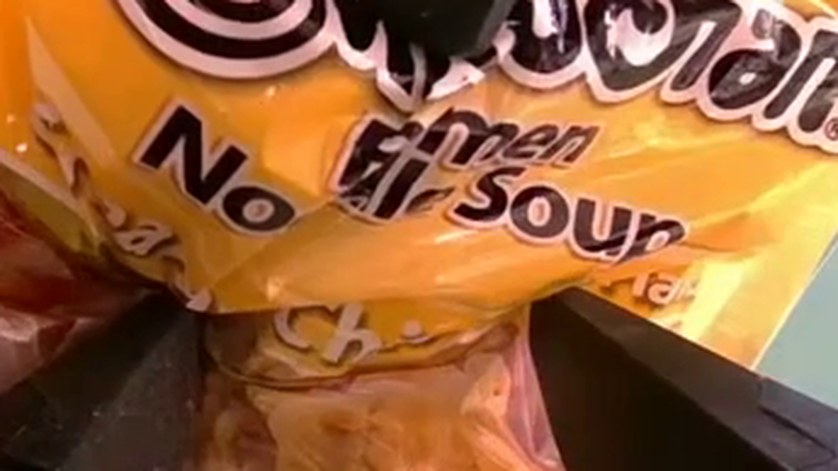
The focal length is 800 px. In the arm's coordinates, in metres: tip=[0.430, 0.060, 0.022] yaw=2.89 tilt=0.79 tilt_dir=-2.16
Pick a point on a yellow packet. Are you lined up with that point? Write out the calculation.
Yellow packet: pixel (465, 71)
Spot straight below the gripper: (394, 328)
Error right in the image ≈ -0.009 m (measured in the arm's xy plane; from this camera angle, the point appears right of the landing spot)
Error up in the image ≈ 0.017 m
Image right, in the arm's axes = (cos(yaw), sin(yaw)) = (cos(2.89), sin(2.89)) = (-0.969, 0.249)
Image up, in the arm's axes = (-sin(yaw), cos(yaw)) = (-0.249, -0.969)
Move = error right · image right + error up · image up = -0.009 · (-0.969, 0.249) + 0.017 · (-0.249, -0.969) = (0.004, -0.019) m
New position = tip + move = (0.430, 0.060) + (0.004, -0.019) = (0.434, 0.041) m
Distance to move = √(0.004² + (-0.019)²) = 0.019 m
Lined up (within 0.02 m)? 0.019 < 0.02, so yes
